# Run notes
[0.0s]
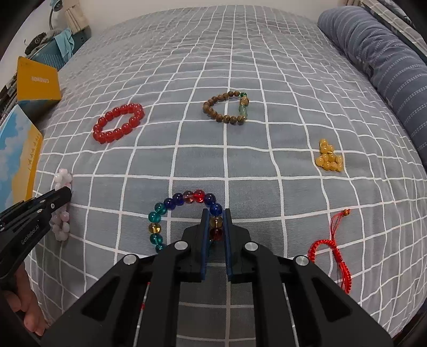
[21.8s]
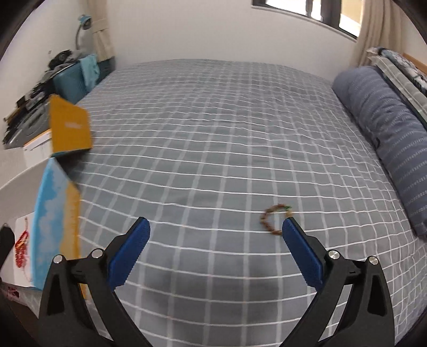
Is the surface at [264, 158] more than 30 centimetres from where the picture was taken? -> Yep.
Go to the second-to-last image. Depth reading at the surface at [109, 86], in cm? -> I'd say 24.7 centimetres.
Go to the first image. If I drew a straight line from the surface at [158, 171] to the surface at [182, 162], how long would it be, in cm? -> Best guess: 2.4 centimetres.
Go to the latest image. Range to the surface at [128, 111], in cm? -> Approximately 51.3 centimetres.
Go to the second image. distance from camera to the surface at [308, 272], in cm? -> Estimated at 6.5 centimetres.
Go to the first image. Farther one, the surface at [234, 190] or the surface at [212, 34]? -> It would be the surface at [212, 34].
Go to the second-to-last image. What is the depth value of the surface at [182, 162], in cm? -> It's roughly 15.3 centimetres from the lens.
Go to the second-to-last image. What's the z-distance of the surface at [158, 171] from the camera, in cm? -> About 14.9 centimetres from the camera.
